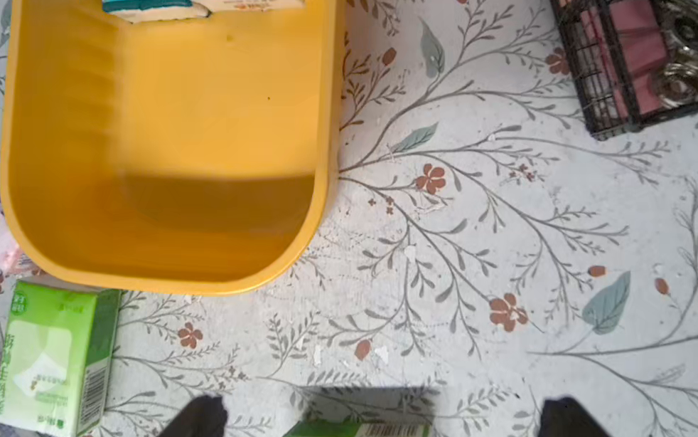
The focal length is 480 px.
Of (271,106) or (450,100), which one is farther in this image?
(271,106)

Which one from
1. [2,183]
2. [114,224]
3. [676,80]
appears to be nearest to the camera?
[676,80]

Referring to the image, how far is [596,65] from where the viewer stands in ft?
0.77

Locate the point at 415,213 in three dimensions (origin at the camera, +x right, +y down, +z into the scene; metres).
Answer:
(0.037, -0.004, 0.266)

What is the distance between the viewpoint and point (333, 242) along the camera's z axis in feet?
0.91

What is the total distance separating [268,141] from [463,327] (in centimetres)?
14.6

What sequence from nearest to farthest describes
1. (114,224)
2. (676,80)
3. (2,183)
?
(676,80) < (2,183) < (114,224)

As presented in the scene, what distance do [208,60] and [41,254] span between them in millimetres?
126

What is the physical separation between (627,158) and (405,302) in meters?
0.14

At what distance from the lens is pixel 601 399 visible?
24.8cm

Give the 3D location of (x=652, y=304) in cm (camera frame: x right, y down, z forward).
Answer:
(15.5, 4.0, 24.0)

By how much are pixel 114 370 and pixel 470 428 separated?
0.21m

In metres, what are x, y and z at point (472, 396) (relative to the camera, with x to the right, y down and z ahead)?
(0.066, 0.086, 0.264)

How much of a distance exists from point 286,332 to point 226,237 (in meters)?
0.06

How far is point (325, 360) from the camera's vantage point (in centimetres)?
28.2

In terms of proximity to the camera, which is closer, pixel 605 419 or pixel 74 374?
pixel 605 419

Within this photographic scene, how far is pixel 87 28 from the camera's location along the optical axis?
0.27 m

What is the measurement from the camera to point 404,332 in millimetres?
271

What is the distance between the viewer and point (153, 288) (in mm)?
230

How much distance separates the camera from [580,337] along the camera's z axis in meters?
0.25

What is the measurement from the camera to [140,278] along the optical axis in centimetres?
23.1

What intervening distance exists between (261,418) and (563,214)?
0.649 ft
